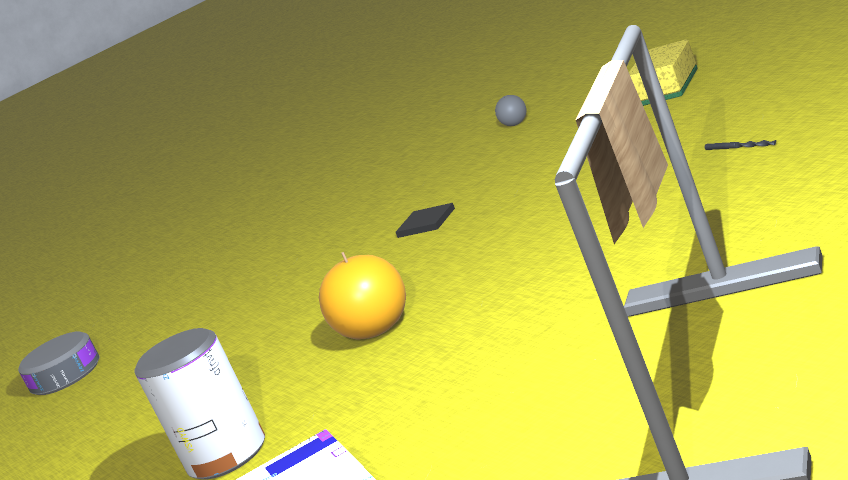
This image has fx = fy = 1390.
Are the camera and the sponge seen at (669, 70) separated by more than 2.7 feet? Answer: yes
Need the closer of the ball seen at (510, 110) and the can seen at (200, 403) to the camera. Answer: can
How much further away from here is the tile seen at (425, 220) than the point at (293, 440), in feet? Number only. Answer: 1.2
distance camera the point at (721, 243)
I need it in feet. Number only. Answer: 3.9
I'd like the distance from the camera to the point at (484, 13). I need it in feet. Number only. Answer: 8.1
Please give distance of the sponge seen at (669, 70) from the ball seen at (510, 110). I need it in feet. Number only. Answer: 0.7
Between the point at (364, 301) and the point at (282, 469), which is further from where the shot was taken? Answer: point at (364, 301)
For this image, determine the depth of the point at (1, 304). I need it in feet. Number only. Answer: 6.4
